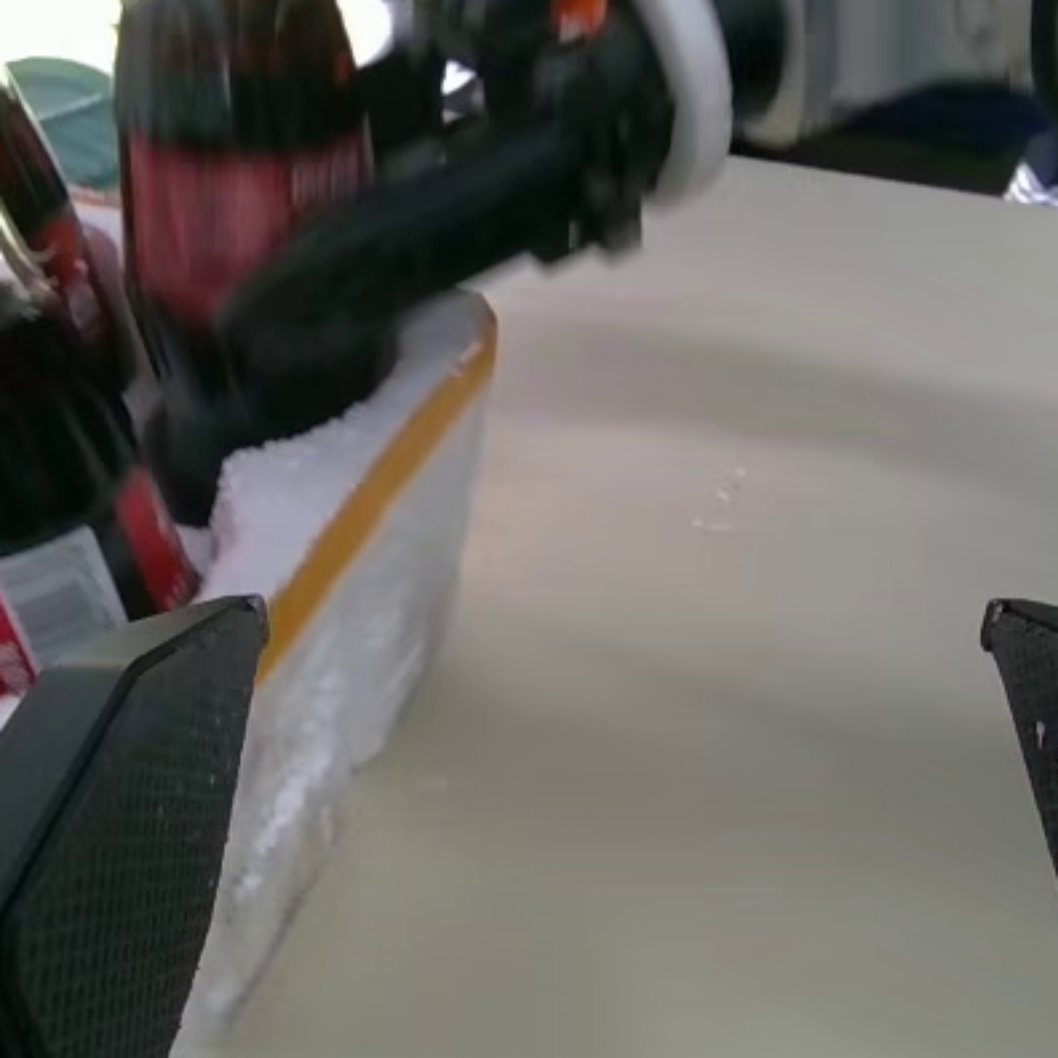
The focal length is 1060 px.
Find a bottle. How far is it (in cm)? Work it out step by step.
Location: (239, 81)
Edge pixels: (126, 221), (354, 194)
Apparent span = √((354 − 126)² + (221 − 194)²) = 230 px
Physical span ≈ 4.5 cm
Depth = focal length × physical span ÷ apparent span = 1060 × 4.5 ÷ 230 = 20.7 cm
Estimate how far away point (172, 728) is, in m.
0.079
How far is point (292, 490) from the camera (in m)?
0.205
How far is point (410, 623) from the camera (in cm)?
27.1
